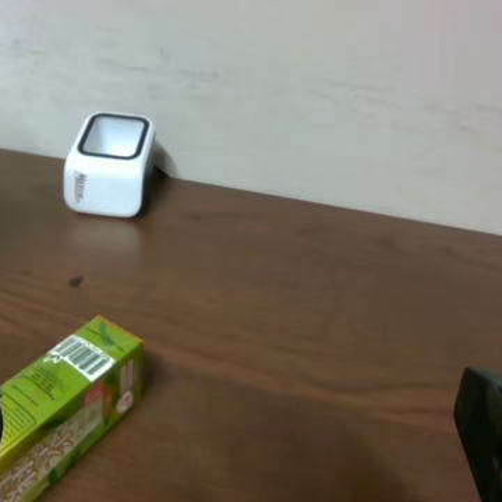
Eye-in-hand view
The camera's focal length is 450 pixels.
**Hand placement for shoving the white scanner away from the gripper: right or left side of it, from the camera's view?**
right

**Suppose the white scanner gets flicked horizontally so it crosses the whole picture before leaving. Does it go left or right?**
right

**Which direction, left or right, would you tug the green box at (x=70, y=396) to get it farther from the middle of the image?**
left

